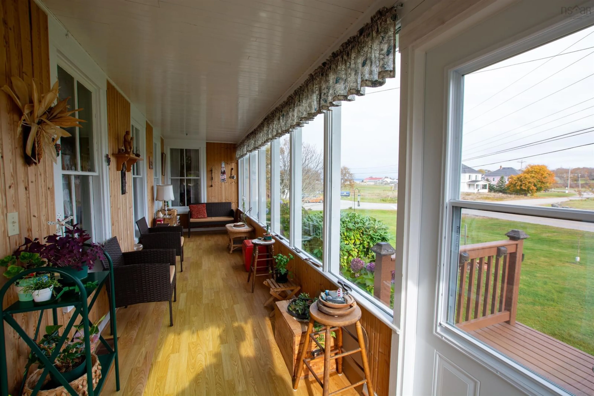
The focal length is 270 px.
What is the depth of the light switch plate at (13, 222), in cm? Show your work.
Edges: (12, 212), (13, 235)
Actual size ≈ 12.0 cm
Size in the image = √((13 − 12)² + (235 − 212)²) = 23 px
Depth = focal length × actual size / size in the image = 270 × 12.0 / 23 = 140.9 cm
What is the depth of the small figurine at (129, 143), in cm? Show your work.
Edges: (128, 130), (128, 153)
Actual size ≈ 26.9 cm
Size in the image = 153 − 130 = 23 px
Depth = focal length × actual size / size in the image = 270 × 26.9 / 23 = 315.8 cm
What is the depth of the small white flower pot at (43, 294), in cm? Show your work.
Edges: (32, 296), (52, 291)
Actual size ≈ 10.1 cm
Size in the image = √((52 − 32)² + (296 − 291)²) = 21 px
Depth = focal length × actual size / size in the image = 270 × 10.1 / 21 = 129.9 cm
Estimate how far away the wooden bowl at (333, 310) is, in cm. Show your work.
Edges: (316, 305), (354, 309)
Actual size ≈ 23.3 cm
Size in the image = √((354 − 316)² + (309 − 305)²) = 38 px
Depth = focal length × actual size / size in the image = 270 × 23.3 / 38 = 165.6 cm
